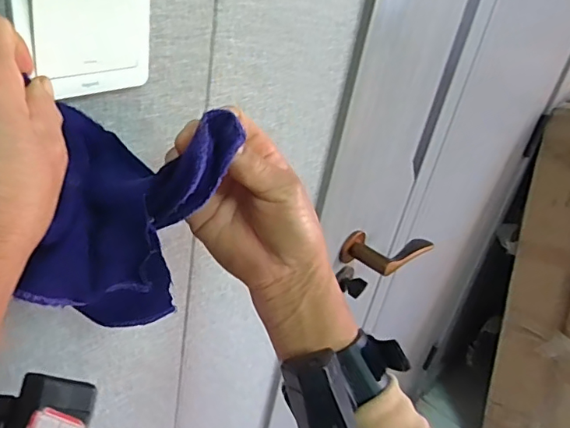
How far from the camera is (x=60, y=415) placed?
19.6 centimetres

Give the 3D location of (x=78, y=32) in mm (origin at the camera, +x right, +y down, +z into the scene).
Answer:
(-119, -105, 281)

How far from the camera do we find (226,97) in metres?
0.408

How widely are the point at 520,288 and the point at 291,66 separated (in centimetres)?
123.0

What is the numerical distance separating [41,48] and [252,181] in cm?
13.9

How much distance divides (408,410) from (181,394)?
323mm

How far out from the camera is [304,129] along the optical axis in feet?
1.694

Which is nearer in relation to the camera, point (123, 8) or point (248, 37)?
point (123, 8)

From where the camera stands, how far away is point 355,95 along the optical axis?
1.790 feet

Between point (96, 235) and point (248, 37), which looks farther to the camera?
point (248, 37)

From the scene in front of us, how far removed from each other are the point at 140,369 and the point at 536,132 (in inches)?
44.33

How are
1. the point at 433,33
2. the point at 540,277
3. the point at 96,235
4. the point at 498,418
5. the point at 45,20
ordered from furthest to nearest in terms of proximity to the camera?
the point at 498,418 > the point at 540,277 > the point at 433,33 > the point at 96,235 > the point at 45,20

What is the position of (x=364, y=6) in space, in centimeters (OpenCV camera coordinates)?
(7.3, -19.5, 49.2)

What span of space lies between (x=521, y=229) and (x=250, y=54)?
1.197 m

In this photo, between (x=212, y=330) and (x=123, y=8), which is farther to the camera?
(x=212, y=330)

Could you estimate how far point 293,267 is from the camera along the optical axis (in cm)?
32.5

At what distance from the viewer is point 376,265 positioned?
0.732m

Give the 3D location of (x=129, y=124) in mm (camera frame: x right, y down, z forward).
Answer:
(-109, -63, 345)

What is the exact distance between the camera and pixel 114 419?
1.635ft

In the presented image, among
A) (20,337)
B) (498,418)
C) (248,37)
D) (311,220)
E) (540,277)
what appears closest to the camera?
(311,220)

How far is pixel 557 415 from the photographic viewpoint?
150.6cm

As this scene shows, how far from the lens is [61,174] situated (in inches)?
9.46
